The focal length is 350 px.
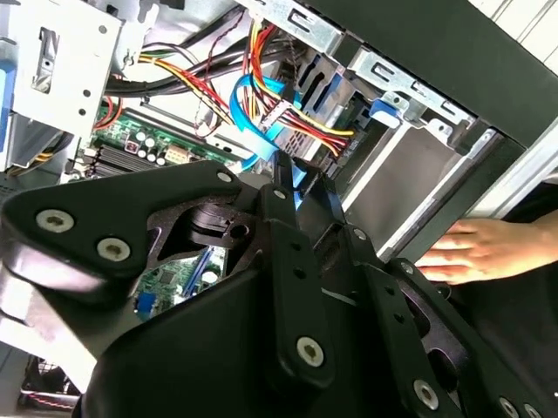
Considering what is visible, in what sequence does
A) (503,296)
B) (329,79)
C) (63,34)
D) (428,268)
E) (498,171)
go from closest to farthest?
(63,34)
(498,171)
(329,79)
(428,268)
(503,296)

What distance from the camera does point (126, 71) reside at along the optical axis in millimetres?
252

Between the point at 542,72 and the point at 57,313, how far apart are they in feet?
0.734

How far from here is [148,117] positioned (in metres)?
0.324

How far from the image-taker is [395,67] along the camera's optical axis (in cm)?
16.6

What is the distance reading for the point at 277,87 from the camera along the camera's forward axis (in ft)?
0.711

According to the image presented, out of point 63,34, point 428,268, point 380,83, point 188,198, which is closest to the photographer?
point 188,198

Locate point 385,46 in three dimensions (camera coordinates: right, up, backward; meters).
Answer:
(0.049, 0.073, -0.156)

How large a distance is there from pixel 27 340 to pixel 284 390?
57 mm

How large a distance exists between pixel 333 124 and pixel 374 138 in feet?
0.085

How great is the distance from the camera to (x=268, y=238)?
0.308 feet

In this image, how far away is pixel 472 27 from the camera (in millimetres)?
155

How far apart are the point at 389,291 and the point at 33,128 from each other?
8.24 inches

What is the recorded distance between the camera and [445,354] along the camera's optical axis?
0.322 feet

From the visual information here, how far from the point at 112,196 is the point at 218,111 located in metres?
0.189

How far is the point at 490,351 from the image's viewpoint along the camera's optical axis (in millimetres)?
95

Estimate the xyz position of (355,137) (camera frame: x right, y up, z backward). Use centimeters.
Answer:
(4.3, 3.9, -19.1)

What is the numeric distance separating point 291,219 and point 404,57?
0.105 meters

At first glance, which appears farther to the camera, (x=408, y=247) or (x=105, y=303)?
(x=408, y=247)

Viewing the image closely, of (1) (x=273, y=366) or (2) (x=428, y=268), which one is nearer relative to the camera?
(1) (x=273, y=366)

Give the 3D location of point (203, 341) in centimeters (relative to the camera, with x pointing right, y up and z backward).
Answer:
(-1.4, -2.5, -6.5)

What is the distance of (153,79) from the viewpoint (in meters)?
0.308

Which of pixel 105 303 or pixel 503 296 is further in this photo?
pixel 503 296
